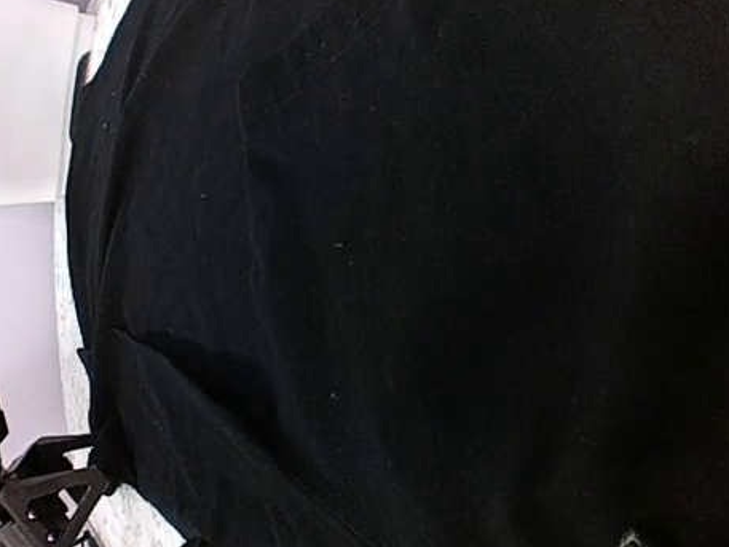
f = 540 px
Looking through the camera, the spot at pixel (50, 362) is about 30 in away.
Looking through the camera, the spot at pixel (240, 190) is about 8 in away.
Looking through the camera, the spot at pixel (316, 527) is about 6 in away.
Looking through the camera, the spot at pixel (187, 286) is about 9 in away.
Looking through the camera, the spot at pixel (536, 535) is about 4 in away.
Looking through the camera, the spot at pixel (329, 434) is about 6 in away.
